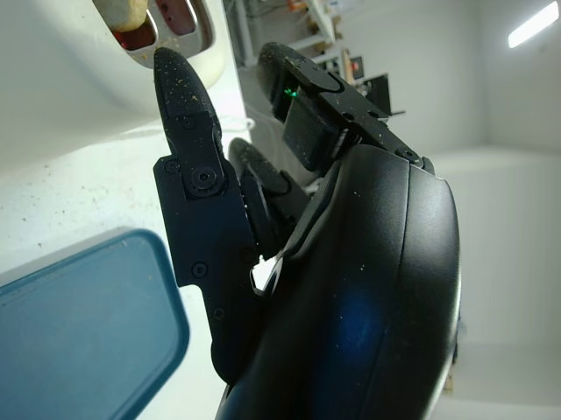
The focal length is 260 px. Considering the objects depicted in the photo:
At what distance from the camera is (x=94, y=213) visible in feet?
0.794

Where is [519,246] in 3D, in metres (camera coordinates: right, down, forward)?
(2.484, 0.409, 2.585)

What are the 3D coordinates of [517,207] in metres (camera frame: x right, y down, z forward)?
(2.402, 0.023, 2.521)

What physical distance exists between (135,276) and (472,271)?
3.403 meters

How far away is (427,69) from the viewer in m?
3.074

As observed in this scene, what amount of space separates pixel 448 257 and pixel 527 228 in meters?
3.507

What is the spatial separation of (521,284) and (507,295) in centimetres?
17.7

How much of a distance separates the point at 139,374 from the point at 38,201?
0.639 feet

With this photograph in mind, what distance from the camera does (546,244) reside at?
8.270 ft

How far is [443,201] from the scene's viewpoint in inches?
2.84

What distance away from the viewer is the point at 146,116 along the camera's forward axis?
0.122 metres

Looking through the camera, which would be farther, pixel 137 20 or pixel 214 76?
pixel 214 76

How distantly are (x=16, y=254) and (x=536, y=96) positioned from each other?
3.797m

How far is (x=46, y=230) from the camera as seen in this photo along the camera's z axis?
0.675 feet

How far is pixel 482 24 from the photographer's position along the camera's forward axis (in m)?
2.809

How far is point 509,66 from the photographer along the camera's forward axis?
2.678 meters

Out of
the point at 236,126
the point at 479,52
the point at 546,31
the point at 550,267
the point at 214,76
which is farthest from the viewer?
the point at 479,52

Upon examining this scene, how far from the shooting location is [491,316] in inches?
110.44

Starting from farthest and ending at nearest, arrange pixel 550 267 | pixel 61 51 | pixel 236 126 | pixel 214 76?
pixel 550 267 → pixel 236 126 → pixel 214 76 → pixel 61 51

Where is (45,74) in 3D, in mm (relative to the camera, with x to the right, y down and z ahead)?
(-84, -49, 96)

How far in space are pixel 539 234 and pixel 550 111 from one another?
118.8 cm

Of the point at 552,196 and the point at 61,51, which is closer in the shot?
the point at 61,51
